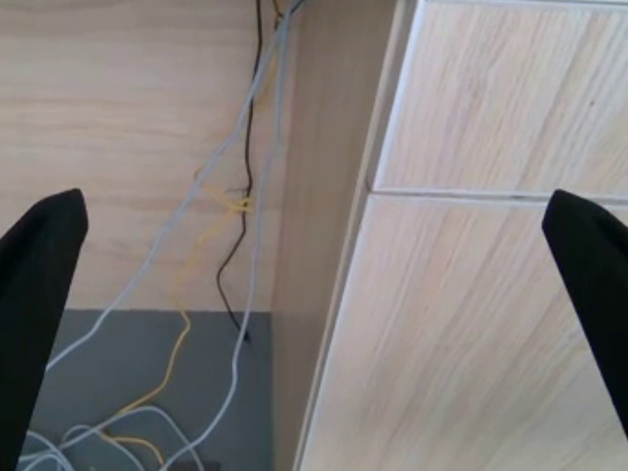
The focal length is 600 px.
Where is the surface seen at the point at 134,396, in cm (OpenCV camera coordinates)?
(-34.6, 31.3, 115.9)

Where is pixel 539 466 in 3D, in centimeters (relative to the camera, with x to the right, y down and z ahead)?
(24.9, 25.7, 69.4)

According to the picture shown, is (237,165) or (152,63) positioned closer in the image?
(152,63)

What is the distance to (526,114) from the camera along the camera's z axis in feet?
1.109

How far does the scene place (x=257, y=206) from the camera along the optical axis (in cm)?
107.2

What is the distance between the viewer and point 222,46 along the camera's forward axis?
858 millimetres

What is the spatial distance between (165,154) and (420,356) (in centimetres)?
62.6

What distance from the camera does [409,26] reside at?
0.294 m

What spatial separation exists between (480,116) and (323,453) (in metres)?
0.445

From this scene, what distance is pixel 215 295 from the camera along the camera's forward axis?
126.1cm

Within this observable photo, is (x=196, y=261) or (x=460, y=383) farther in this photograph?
(x=196, y=261)

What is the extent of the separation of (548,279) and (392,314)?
0.113 m

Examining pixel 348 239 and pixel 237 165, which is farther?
pixel 237 165

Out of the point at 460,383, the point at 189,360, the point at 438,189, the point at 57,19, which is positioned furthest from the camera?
the point at 189,360

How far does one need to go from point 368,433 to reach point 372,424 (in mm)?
20

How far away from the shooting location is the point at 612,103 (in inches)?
13.22

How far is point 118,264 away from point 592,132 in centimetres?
99.5

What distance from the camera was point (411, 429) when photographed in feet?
2.032

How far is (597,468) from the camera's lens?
70.4 cm

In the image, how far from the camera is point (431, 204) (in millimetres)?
383

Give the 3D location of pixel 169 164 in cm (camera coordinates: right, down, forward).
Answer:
(-24.1, -11.7, 100.7)

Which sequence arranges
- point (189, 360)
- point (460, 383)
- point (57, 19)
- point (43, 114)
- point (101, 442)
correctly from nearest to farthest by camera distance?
1. point (460, 383)
2. point (57, 19)
3. point (43, 114)
4. point (101, 442)
5. point (189, 360)

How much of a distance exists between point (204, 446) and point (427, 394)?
0.677m
